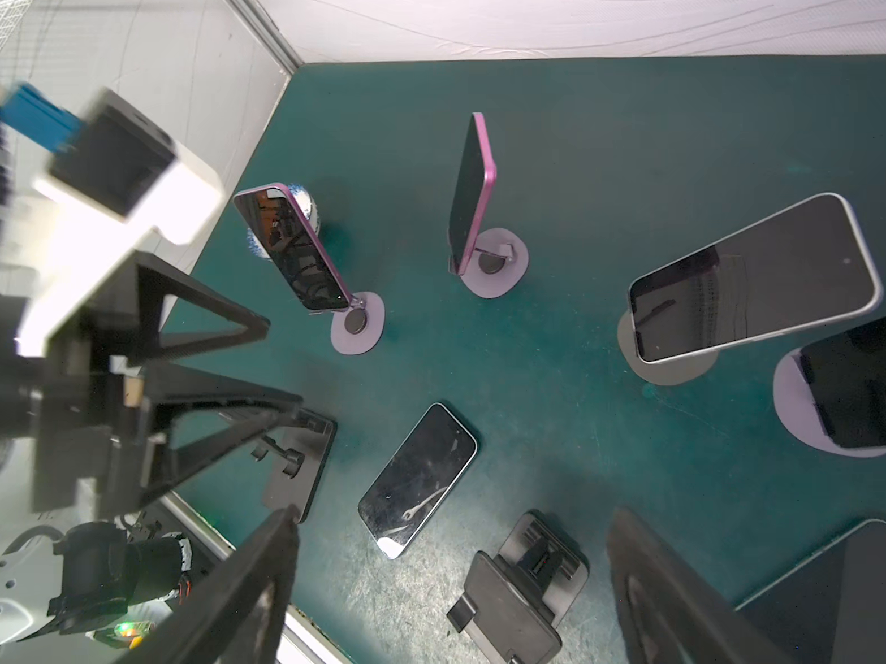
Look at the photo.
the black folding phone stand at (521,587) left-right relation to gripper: right
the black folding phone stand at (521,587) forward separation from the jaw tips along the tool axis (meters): 0.090
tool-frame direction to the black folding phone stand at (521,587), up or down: down
